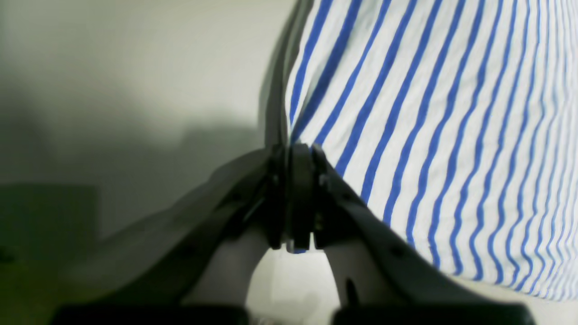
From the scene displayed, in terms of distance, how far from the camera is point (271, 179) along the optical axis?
0.090 meters

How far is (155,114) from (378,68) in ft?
0.406

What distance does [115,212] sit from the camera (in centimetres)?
10.3

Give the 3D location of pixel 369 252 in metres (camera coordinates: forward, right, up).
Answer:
(0.062, 0.019, -0.022)

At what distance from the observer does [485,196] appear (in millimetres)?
186

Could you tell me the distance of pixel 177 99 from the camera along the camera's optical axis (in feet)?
0.350

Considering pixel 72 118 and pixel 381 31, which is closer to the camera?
pixel 72 118

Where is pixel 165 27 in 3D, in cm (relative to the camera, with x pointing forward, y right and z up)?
(10.4, -5.5, 5.9)

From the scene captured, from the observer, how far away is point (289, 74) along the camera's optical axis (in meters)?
0.125

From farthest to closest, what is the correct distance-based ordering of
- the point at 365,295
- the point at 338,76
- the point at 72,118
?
the point at 338,76
the point at 72,118
the point at 365,295

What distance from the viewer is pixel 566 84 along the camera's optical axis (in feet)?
0.673

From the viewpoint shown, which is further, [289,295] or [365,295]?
[289,295]

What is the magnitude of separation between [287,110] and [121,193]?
84mm

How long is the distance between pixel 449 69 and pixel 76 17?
0.205 meters

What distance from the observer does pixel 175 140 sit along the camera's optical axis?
10.7 centimetres

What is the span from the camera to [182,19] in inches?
4.17

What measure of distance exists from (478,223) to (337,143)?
5.33 inches

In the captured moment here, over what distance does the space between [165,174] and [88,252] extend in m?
0.044

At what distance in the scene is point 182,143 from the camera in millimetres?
108

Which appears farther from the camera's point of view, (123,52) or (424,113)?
(424,113)

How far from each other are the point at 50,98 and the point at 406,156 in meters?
0.184

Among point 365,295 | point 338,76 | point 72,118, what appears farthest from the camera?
point 338,76

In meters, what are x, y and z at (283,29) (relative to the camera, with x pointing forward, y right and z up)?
(0.121, -0.005, 0.067)
